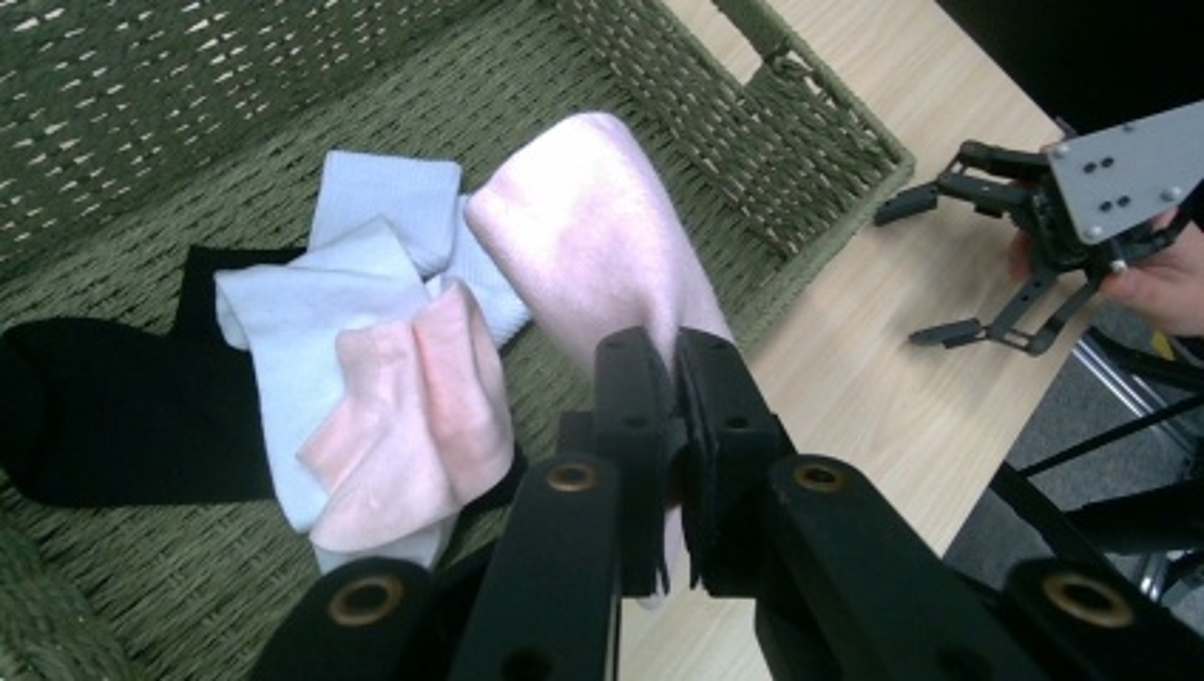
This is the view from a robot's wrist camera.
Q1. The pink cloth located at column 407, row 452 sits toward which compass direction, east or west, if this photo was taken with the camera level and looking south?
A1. East.

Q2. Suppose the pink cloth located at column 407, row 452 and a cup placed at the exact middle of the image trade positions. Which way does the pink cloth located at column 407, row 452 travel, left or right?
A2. Right.

